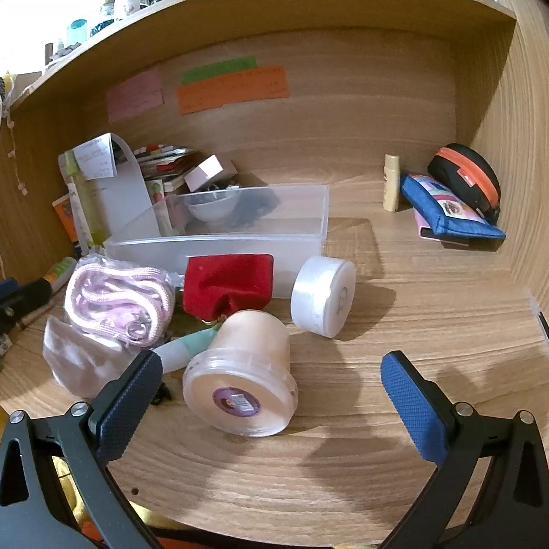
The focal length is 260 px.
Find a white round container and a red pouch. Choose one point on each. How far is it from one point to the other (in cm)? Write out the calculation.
White round container: pixel (322, 296), depth ≈ 18.4 cm
Red pouch: pixel (221, 284), depth ≈ 21.3 cm
Difference in the image plane ≈ 7.7 cm
Depth difference = 21.3 − 18.4 = 2.9 cm
Total distance = √(difference in the image plane² + depth difference²) = √(7.7² + 2.9²) = 8.2 cm
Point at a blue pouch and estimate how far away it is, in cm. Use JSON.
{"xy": [444, 212], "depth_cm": 27.3}
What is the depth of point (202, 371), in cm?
12.8
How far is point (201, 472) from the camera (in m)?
0.13
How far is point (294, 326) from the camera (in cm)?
23.5
